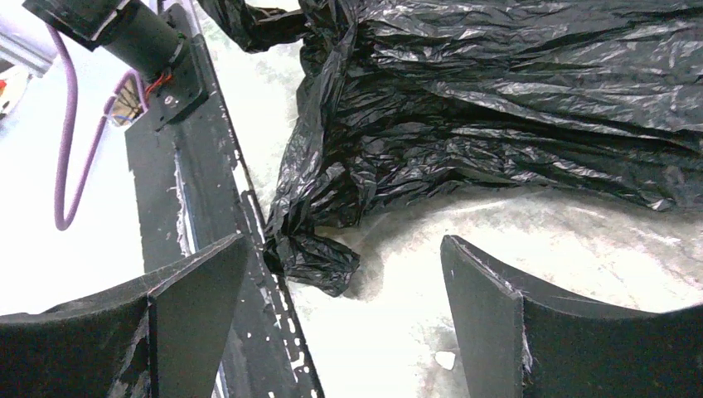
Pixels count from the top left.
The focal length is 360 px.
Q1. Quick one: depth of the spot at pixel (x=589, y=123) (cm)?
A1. 15.2

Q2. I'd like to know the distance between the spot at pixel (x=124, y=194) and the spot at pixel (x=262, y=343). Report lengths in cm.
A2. 23.5

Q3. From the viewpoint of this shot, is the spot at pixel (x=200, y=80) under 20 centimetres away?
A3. no

